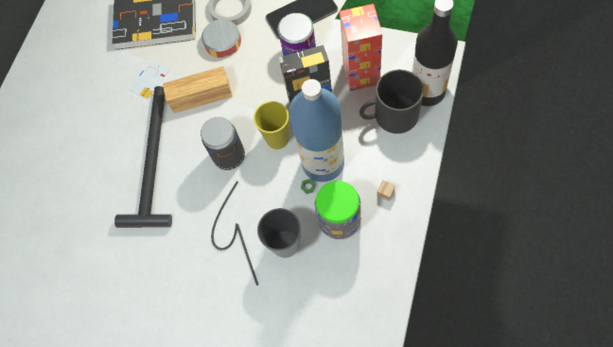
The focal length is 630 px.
how far away is the mug near column 396, row 95 from the camera in this shot
Reply in plain English.

About 1.32m.

Is the box near column 305, row 70 in excess of 3m from the lens?

no

What's the spatial distance between the mug near column 396, row 95 and the box near column 305, row 70? Reply in plain English.

roughly 0.24m

So how far away from us is the hammer near column 148, row 174 in this picture? Reply in plain English.

It's about 1.28m away.

Let me check the distance from the hammer near column 148, row 174 to pixel column 108, row 330. Reply in plain English.

approx 0.31m

